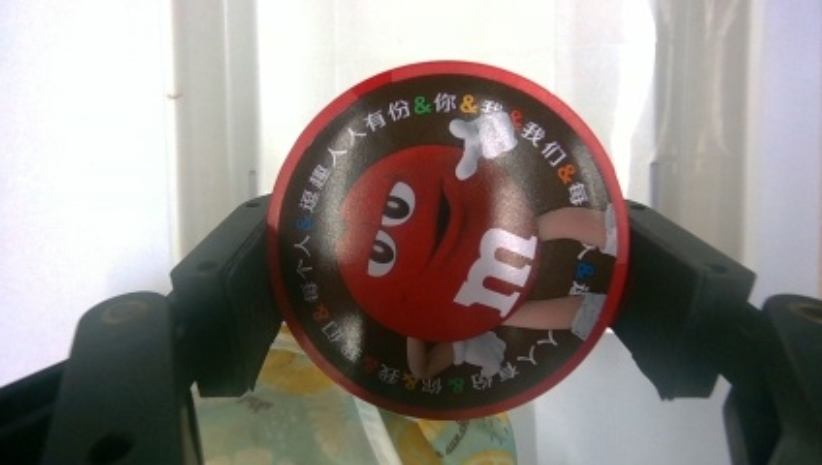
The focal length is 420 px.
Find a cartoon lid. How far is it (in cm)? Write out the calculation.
Location: (448, 223)
Endpoints: (270, 240), (627, 240)
Apparent span = 627 - 270 = 357 px
Real span ≈ 6.9 cm
Depth = focal length × real span / apparent span = 420 × 6.9 / 357 = 8.1 cm
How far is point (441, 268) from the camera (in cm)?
8.2
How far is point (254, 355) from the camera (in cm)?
8.1
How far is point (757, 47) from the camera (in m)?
0.17
